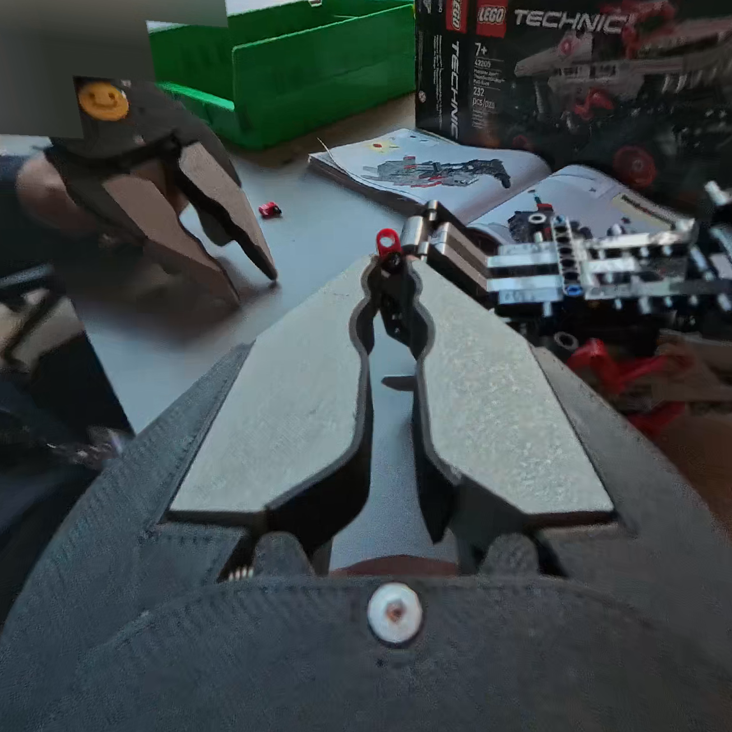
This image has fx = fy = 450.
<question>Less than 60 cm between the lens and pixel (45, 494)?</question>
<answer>yes</answer>
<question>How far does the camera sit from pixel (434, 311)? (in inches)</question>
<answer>Close to 4 in.</answer>
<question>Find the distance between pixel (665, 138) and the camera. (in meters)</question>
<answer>The camera is 0.28 m from pixel (665, 138).</answer>
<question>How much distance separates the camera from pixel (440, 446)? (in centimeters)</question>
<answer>Pixel (440, 446) sits about 8 cm away.</answer>
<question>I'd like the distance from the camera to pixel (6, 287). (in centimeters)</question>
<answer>Roughly 38 cm.</answer>
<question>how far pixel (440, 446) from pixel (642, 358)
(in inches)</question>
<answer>Roughly 5 in.</answer>
